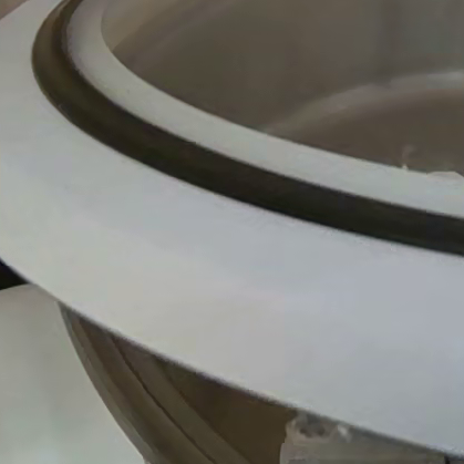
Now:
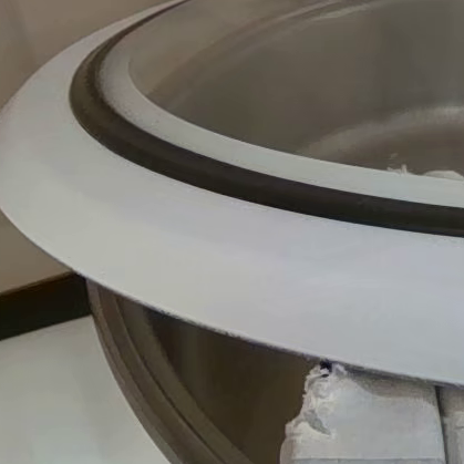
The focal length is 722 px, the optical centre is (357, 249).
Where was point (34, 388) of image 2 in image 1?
out of view
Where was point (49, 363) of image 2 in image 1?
[3, 331]
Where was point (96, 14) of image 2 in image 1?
out of view
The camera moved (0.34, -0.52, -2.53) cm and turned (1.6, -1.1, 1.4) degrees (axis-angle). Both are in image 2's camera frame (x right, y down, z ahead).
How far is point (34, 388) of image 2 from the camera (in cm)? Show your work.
In image 1: out of view, so can't triangulate
Estimated depth ≈ 20.7 cm
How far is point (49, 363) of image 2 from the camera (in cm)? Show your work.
In image 1: (3, 331)
Lens distortion: small
Corrected for the turn = (3, 331) rotated by (-1.6, 1.1, -1.4) degrees = (21, 359)
Disparity in x = 21 - 49 = -28 px
Pixels from centre = 21 - 357 = -336 px
Depth = (focal length * move right - pixels from centre * move ahead) / disparity = (722 * 0.34 - (-336) * (-2.53)) / (-28) = (245.48 - 850.08) / (-28) = -604.6 / (-28) = 21.6 cm
